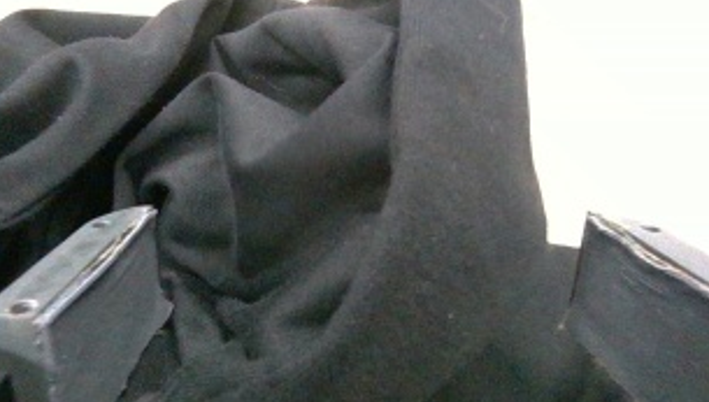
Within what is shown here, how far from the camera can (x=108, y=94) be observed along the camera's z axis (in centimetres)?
11.8

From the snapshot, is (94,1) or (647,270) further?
(94,1)

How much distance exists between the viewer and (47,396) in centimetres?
5.8

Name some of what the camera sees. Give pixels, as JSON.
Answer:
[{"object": "cloth", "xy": [326, 207]}]

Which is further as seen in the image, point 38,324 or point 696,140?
point 696,140

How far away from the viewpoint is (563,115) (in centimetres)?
24.6

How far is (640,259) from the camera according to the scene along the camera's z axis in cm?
8.0

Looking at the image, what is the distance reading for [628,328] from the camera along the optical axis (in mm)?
83

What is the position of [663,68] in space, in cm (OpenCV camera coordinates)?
(16.2, -7.0, 27.7)

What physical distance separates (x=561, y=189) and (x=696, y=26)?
17.6cm

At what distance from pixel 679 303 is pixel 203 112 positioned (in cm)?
10.9

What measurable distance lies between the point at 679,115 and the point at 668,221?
75mm

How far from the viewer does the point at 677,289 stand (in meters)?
0.073

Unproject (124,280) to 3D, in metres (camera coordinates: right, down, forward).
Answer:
(-0.036, 0.012, 0.077)

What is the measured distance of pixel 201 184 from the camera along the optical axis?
127mm

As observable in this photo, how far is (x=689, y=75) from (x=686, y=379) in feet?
0.838

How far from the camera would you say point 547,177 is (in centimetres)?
21.9

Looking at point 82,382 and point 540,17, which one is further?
point 540,17
